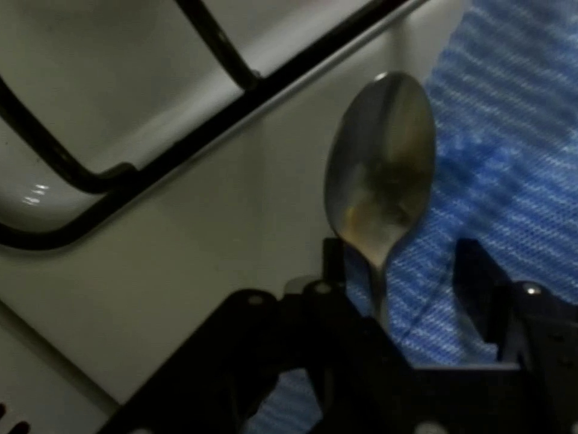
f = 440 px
**Question:** Are the camera and pixel (298, 399) more than 100 mm apart? (Y/N)
**Answer:** Y

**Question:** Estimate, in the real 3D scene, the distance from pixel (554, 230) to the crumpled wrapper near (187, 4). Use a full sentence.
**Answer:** I don't see any crumpled wrapper in this image.

**Question:** I need to know: is the blue striped cloth near (562, 198) over 200 mm from the camera? (Y/N)
**Answer:** N

